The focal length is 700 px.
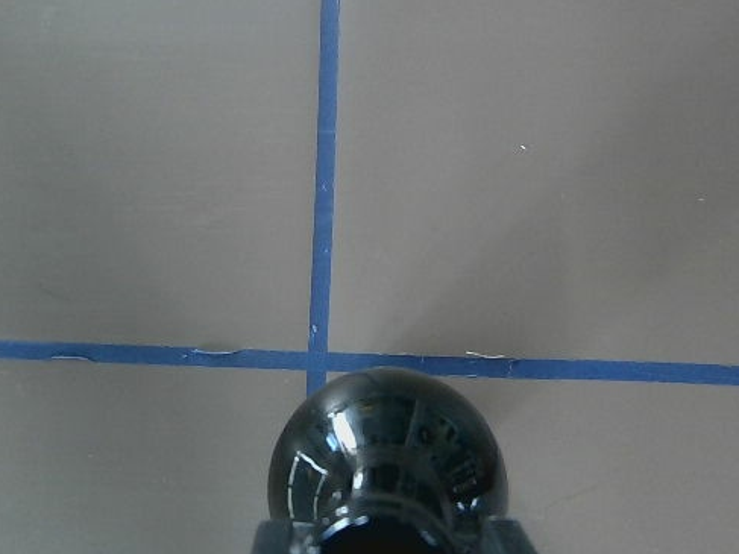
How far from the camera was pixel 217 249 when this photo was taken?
0.372 metres

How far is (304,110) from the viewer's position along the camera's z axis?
1.239ft

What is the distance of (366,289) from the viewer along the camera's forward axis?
36.6 cm

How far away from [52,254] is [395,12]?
0.227 m

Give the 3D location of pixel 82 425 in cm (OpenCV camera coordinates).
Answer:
(-15.3, 7.9, 36.6)

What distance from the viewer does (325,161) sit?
374 mm

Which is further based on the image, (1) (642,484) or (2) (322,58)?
(2) (322,58)

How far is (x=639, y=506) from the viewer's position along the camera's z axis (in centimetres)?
34.9

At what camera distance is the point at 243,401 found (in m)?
0.363

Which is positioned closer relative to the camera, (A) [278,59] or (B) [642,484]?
(B) [642,484]

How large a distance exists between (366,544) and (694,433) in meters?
0.285

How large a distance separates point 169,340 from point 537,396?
0.636ft

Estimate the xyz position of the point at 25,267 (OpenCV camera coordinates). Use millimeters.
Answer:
(-188, -5, 376)

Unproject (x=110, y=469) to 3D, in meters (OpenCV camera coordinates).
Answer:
(-0.137, 0.102, 0.363)

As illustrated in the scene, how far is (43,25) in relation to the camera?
1.279ft

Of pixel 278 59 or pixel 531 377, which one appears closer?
pixel 531 377

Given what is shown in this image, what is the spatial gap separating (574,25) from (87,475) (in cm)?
35.0

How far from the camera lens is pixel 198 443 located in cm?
36.2

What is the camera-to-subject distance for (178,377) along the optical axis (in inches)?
14.42

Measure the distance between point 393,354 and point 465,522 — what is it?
6.70 inches

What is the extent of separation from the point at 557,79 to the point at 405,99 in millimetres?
79
